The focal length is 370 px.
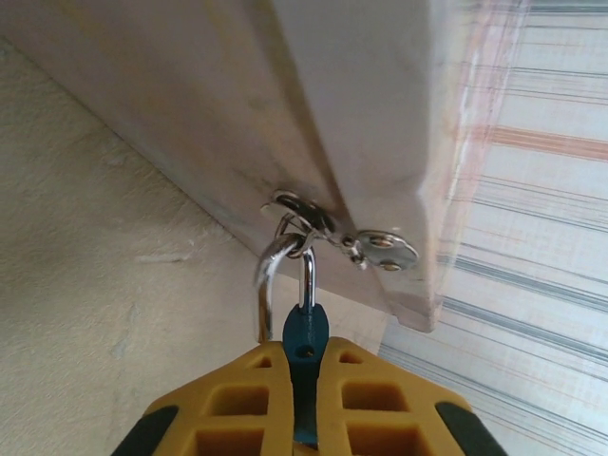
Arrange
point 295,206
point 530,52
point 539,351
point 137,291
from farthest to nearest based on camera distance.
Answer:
point 530,52 → point 539,351 → point 137,291 → point 295,206

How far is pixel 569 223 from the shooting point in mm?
571

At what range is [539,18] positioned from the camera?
24.35 inches

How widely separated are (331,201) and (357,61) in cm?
3.5

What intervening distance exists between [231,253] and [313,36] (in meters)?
0.134

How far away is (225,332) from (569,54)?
713 mm

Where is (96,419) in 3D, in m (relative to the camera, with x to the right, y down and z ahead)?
(-0.067, 0.064, 0.120)

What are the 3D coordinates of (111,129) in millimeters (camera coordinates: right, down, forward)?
(-50, -25, 97)

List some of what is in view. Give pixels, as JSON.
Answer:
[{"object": "shackle", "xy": [275, 261]}]

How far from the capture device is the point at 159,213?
0.121 m

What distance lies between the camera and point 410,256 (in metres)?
0.076

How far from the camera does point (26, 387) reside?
9.7 centimetres

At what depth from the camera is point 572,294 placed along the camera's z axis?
1.838 ft

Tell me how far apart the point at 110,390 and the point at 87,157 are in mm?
78

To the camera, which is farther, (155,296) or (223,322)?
(223,322)

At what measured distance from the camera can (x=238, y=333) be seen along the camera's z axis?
0.614 feet

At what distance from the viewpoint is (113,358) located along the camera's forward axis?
0.120m
